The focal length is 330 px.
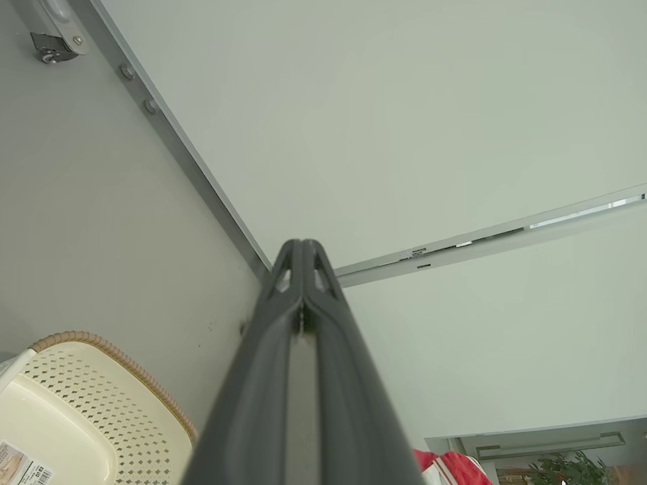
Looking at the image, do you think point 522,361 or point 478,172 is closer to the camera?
point 478,172

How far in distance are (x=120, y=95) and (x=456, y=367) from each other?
1.27 metres

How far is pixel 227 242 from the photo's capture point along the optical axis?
91.9 centimetres

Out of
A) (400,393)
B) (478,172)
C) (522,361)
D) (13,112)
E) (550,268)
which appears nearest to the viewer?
(13,112)

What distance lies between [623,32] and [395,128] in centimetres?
40.9

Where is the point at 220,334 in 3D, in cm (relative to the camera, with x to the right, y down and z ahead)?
(-24.8, 22.4, 78.8)

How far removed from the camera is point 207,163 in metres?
0.78

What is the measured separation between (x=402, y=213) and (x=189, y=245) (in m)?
0.52

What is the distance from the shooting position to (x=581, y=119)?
66.8 cm

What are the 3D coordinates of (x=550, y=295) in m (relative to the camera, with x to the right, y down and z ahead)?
(0.617, 0.144, 0.947)

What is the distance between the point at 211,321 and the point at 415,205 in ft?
1.84

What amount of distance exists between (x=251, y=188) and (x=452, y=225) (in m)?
0.51

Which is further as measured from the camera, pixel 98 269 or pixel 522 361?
pixel 522 361

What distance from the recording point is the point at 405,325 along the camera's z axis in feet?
3.49

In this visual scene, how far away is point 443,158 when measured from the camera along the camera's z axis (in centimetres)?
73.6

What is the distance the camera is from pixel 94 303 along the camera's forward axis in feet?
1.69

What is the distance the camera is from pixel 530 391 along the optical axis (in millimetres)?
1219

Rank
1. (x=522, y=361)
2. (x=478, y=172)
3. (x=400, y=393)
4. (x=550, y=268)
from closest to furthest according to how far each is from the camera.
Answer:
1. (x=478, y=172)
2. (x=550, y=268)
3. (x=522, y=361)
4. (x=400, y=393)

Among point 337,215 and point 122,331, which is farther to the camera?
point 337,215

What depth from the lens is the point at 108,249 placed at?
1.847 feet

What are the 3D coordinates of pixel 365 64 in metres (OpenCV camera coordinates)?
(0.082, -0.343, 0.629)

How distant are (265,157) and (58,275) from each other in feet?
1.55

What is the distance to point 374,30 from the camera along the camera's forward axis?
0.59m
